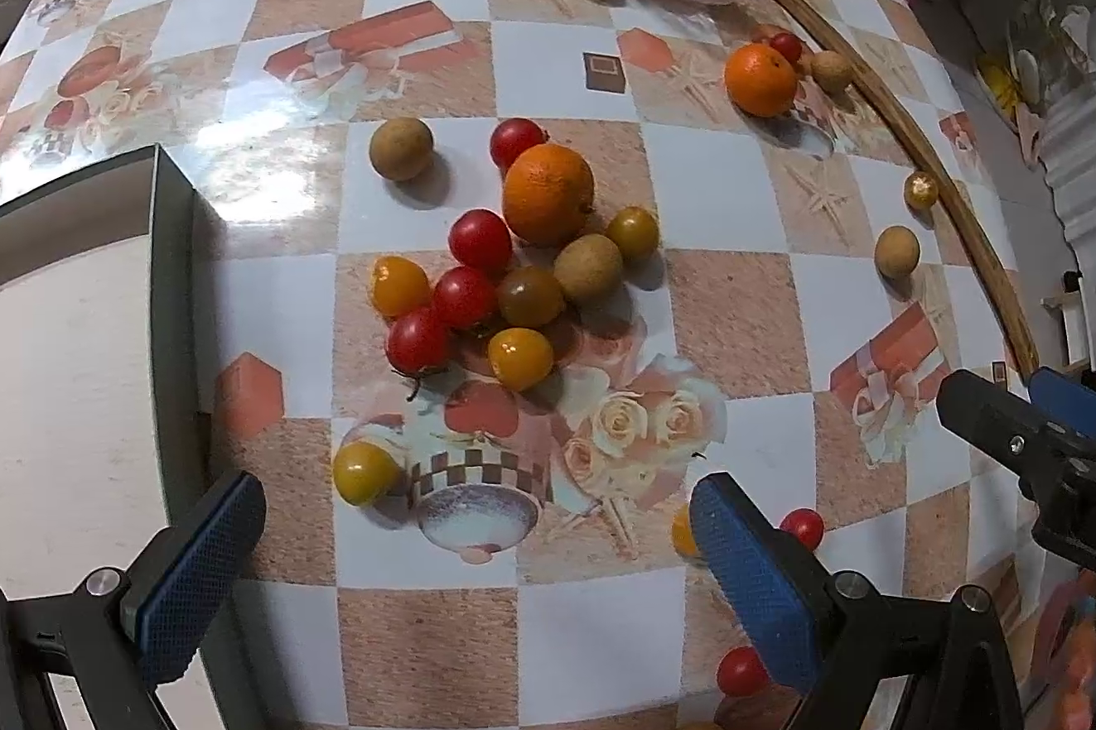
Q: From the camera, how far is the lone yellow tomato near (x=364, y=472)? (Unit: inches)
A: 6 inches.
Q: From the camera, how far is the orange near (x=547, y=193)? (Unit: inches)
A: 7 inches.
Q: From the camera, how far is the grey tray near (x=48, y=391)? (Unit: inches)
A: 7 inches.
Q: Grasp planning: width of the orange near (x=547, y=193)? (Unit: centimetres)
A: 3 centimetres.
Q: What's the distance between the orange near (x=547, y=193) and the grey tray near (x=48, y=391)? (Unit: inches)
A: 9 inches.
